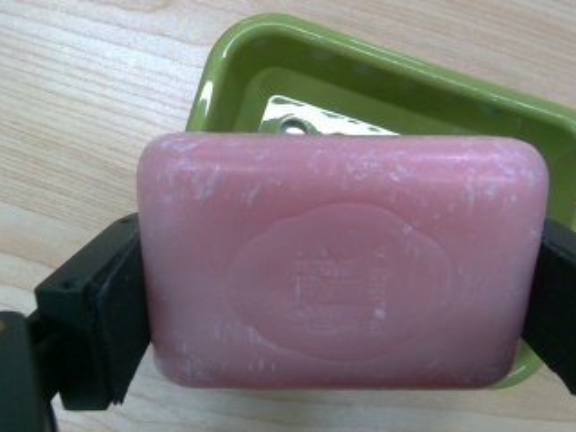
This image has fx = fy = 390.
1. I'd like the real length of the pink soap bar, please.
End to end, the pink soap bar spans about 7.2 cm.
